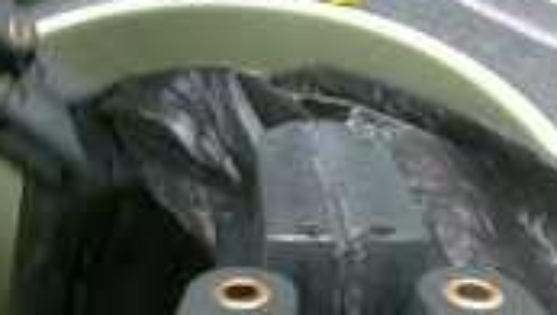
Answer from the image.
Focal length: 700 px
> 8 centimetres — is the spot at pixel (75, 213) closer than that to the camera?
no
> What depth would a depth sensor at the camera report for the spot at pixel (404, 20) in cm?
about 167.9 centimetres
> Is the spot at pixel (349, 4) out past 400 centimetres from the camera?
no
> What distance is there between the spot at pixel (98, 184) and the spot at pixel (404, 20) in cm?
about 158.4 centimetres
> Checking: how far is the spot at pixel (59, 53) from my camera right now in cm?
about 24.8 centimetres
> What's the spatial distance between the spot at pixel (59, 53) and the spot at pixel (465, 43) in cm?
about 147.0 centimetres
